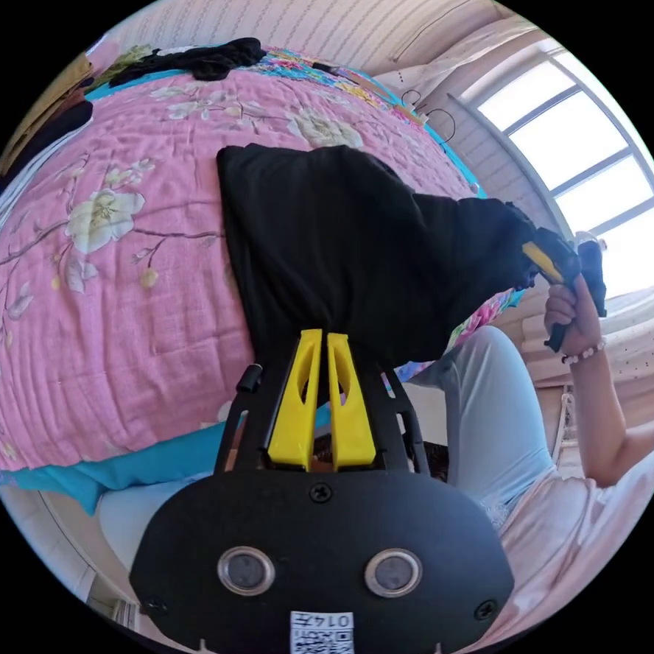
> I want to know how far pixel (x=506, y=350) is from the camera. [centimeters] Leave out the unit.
36.4
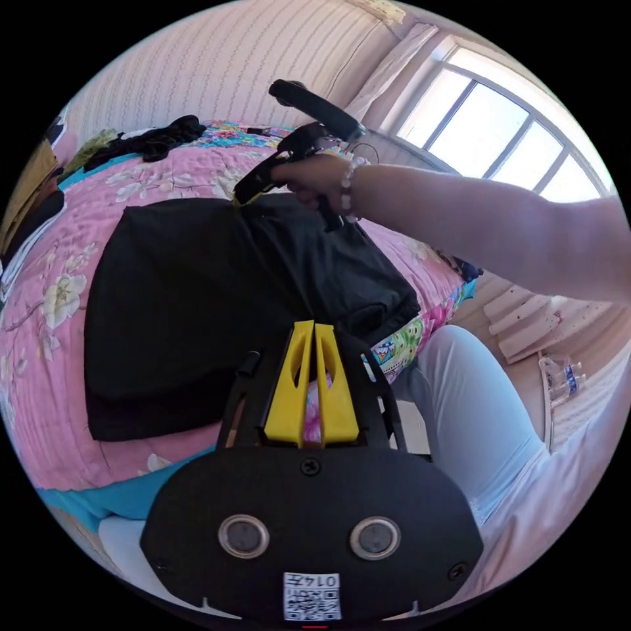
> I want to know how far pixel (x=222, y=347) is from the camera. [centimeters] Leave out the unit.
16.9
